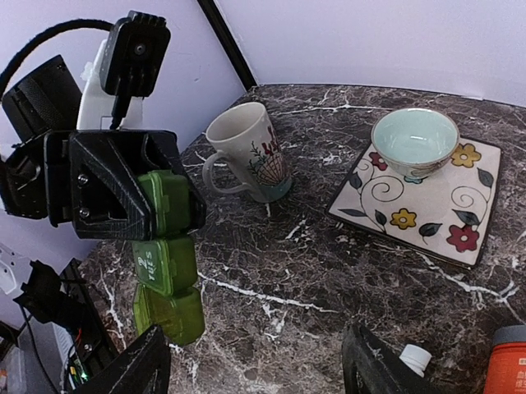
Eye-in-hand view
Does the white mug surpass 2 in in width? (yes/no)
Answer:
Yes.
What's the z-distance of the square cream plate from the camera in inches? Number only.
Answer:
11.7
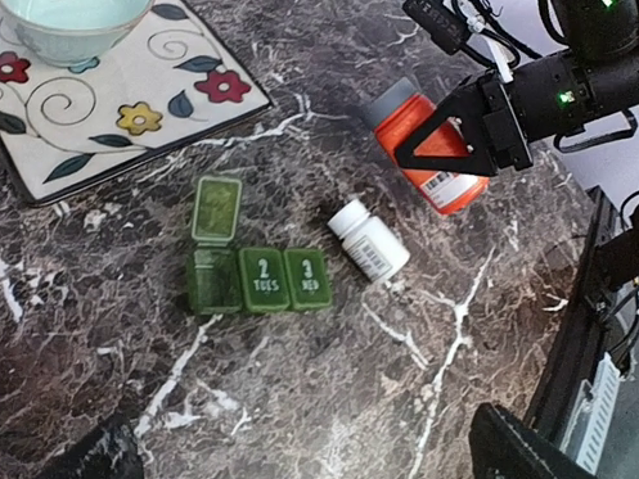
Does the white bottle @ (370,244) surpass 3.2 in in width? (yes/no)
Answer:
No.
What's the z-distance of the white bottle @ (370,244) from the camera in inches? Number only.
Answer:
11.9
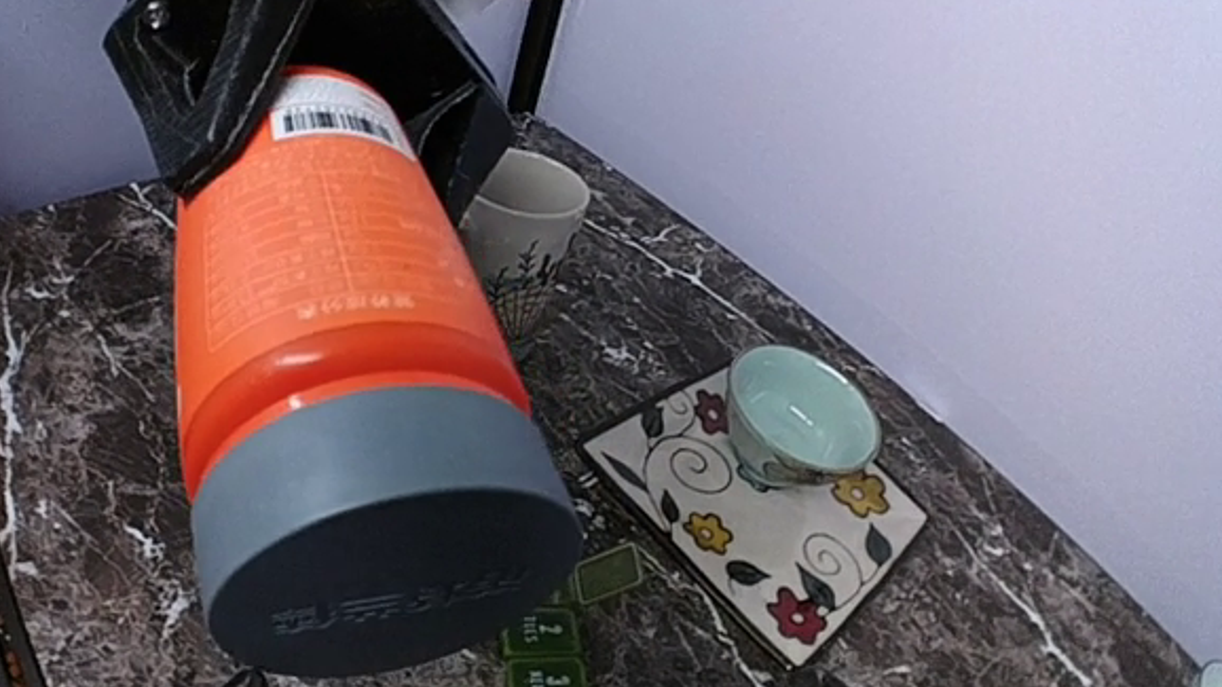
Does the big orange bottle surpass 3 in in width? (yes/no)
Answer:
No.
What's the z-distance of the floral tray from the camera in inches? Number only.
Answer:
17.4
